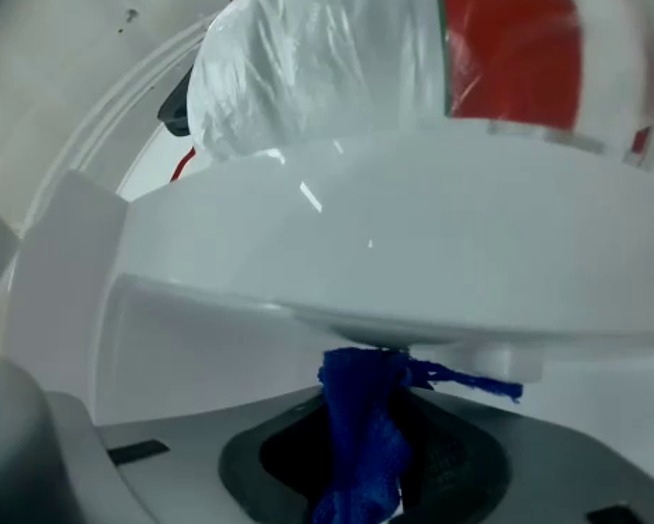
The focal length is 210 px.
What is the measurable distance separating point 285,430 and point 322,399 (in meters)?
0.025

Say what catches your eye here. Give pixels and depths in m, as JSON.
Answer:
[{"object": "bunched blue cloth", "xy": [355, 451], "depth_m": 0.069}]

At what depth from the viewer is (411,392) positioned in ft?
0.255

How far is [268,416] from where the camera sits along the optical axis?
0.067m

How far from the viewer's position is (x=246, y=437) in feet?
0.177

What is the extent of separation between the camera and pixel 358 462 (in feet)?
0.220

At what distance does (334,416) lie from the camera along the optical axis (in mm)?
77

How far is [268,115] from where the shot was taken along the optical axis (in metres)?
0.102

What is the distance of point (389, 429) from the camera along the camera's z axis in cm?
6.8

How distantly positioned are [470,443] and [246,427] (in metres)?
0.072

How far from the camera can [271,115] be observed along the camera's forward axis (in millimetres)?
102

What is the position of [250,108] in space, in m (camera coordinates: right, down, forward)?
(-0.045, -0.083, 0.105)

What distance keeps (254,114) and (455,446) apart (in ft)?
0.558

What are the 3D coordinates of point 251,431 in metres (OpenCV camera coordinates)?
(-0.027, 0.054, 0.057)
